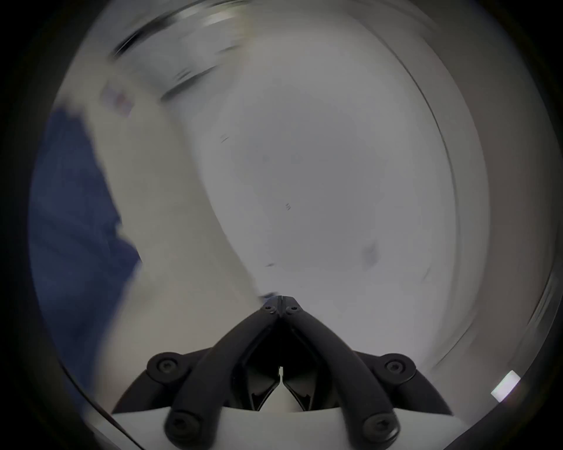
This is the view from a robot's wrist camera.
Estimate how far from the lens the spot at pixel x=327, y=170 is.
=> About 3.7 ft.
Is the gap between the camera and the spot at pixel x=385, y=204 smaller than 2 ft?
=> Nope.
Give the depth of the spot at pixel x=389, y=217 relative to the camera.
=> About 4.2 ft.
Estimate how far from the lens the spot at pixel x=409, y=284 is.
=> About 5.0 ft.
